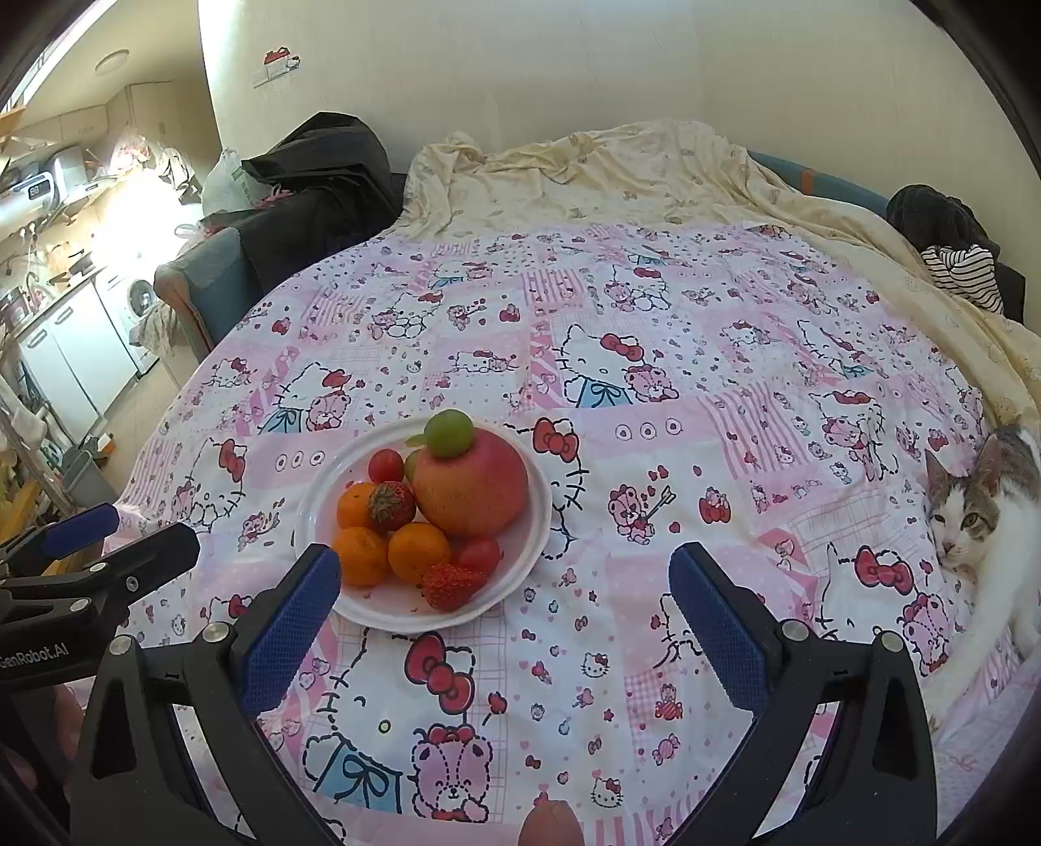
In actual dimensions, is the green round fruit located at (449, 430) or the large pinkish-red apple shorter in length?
the green round fruit
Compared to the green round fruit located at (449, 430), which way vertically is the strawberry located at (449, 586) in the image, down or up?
down
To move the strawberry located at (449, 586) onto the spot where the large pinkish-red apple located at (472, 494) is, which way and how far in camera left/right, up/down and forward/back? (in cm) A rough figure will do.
right 1 cm, up 5 cm and forward 3 cm
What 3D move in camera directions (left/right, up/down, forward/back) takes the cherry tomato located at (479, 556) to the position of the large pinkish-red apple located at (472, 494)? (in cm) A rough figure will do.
left 0 cm, up 4 cm and back 0 cm
